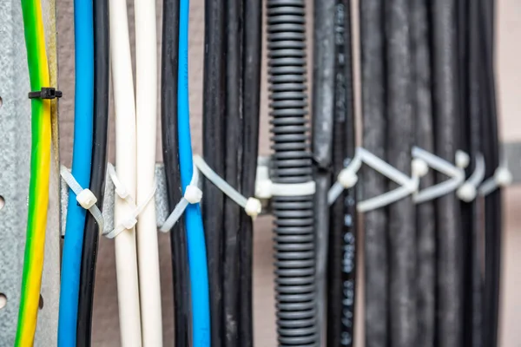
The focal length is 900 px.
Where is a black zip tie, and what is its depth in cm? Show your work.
Position in the image: (46, 94)
Endpoints: (29, 94), (62, 93)
Span in the image = √((62 - 29)² + (94 - 93)²) = 33 px
Actual span ≈ 1.5 cm
Depth = focal length · actual span / span in the image = 900 · 1.5 / 33 = 40.9 cm
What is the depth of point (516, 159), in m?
0.52
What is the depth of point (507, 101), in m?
0.60
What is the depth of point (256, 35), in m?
0.46
